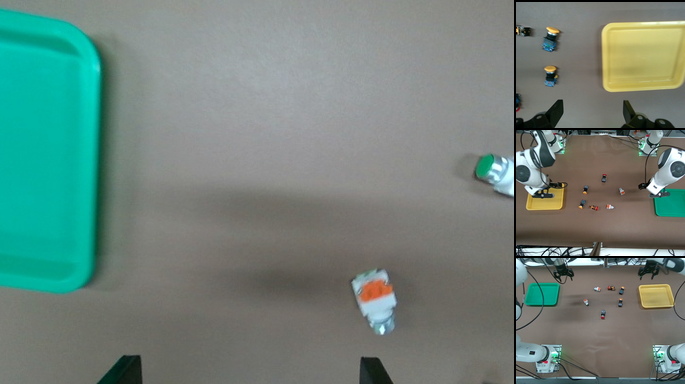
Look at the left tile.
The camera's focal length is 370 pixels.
- end effector lateral offset to the green tray seen at 25,154: 24.7 centimetres left.
- the green tray seen at 25,154 along-axis distance ahead of gripper: 22.4 centimetres.
- vertical TCP jog to the green tray seen at 25,154 in wrist frame: 11.7 centimetres up.
